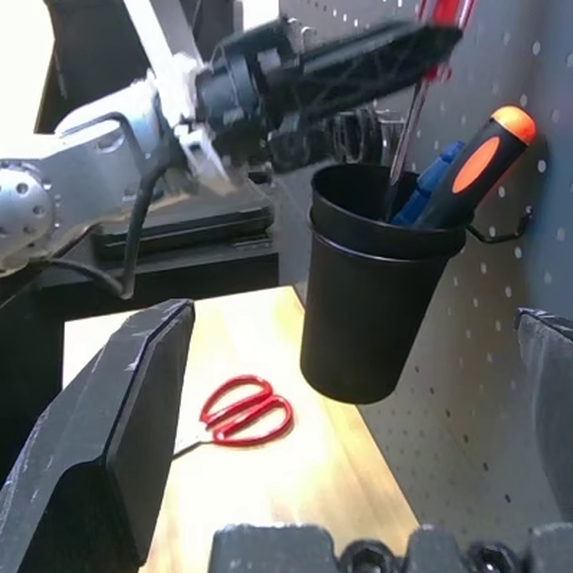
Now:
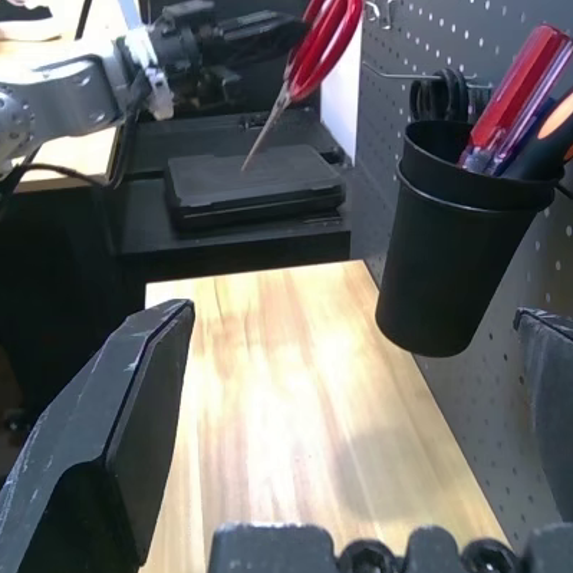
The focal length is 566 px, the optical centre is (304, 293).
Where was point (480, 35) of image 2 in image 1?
hidden
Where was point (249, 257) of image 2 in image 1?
[176, 285]
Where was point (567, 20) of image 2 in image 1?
[470, 63]
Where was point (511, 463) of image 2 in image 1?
[443, 495]
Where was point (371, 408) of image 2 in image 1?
[304, 443]
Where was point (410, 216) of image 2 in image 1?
[324, 267]
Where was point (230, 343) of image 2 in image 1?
hidden
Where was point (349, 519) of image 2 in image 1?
hidden
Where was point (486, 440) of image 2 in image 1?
[418, 471]
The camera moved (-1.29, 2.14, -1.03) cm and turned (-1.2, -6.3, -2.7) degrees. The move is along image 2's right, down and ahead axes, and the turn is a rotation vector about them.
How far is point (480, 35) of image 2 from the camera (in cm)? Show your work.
In image 1: hidden, so can't triangulate
Depth by eye ≈ 39.9 cm
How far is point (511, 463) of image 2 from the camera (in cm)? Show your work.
In image 1: (443, 495)
Lens distortion: small
Without the rotation = (443, 495) rotated by (1.2, 6.3, 2.7) degrees = (500, 496)
Parallax in y = 496 - 463 = 33 px
Pixels from centre = 496 - 293 = 203 px
Depth = (focal length · move down - pixels from centre · move ahead) / parallax = (566 · 2.14 - 203 · (-1.03)) / 33 = (1211.24 - (-209.09)) / 33 = 1420.33 / 33 = 43.0 cm
